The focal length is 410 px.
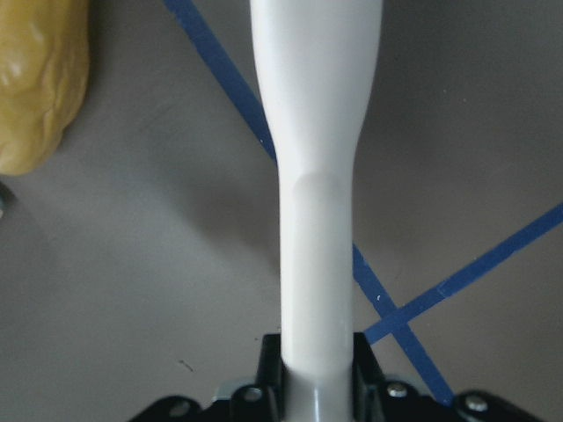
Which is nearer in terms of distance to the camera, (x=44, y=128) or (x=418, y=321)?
(x=44, y=128)

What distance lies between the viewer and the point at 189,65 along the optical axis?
0.173m

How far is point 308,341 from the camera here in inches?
5.00

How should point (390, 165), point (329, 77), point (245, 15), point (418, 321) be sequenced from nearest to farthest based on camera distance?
point (329, 77) < point (245, 15) < point (390, 165) < point (418, 321)

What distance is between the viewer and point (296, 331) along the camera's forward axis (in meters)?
0.128

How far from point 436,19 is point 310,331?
5.61 inches

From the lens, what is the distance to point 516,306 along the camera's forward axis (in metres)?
0.217

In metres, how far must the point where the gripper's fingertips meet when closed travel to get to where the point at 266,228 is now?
0.065

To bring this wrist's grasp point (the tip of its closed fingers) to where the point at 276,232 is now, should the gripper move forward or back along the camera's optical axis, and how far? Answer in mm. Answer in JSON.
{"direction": "forward", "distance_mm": 37}

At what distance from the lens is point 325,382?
12.6 centimetres

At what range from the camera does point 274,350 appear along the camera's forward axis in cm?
14.2

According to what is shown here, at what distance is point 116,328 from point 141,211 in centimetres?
6.3

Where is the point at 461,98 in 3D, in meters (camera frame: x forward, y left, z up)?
(0.186, -0.080, 0.051)

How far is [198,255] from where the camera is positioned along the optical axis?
19.6 centimetres

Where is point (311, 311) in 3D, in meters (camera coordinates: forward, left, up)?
(0.127, -0.008, -0.032)

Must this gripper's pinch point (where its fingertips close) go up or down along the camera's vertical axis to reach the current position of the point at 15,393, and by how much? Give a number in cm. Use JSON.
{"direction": "down", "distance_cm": 3.6}

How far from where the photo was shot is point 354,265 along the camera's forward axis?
0.669 ft

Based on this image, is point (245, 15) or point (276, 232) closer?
point (245, 15)

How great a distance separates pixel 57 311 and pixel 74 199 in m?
0.058

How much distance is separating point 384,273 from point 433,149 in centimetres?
6.6

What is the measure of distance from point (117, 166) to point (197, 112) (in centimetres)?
4.3

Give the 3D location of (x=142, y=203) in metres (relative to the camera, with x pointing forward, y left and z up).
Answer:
(0.187, 0.067, 0.002)

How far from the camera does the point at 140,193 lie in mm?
186

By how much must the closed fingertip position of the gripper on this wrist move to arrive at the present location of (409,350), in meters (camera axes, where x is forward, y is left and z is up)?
(0.060, -0.056, -0.017)

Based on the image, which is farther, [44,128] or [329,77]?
[44,128]

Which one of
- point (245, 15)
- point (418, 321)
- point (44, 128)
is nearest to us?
point (44, 128)

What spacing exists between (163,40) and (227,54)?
1.06 inches
